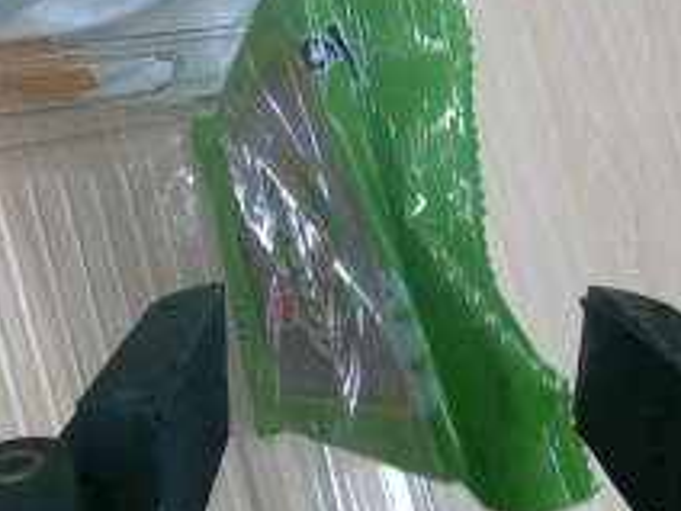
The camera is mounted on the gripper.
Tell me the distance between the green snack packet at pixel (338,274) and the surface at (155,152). 128mm
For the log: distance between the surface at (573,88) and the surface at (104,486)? 306mm
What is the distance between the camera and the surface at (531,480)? 118mm
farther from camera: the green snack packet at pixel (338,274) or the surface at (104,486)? the green snack packet at pixel (338,274)
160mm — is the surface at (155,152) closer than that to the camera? no
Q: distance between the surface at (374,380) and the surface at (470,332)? 38mm
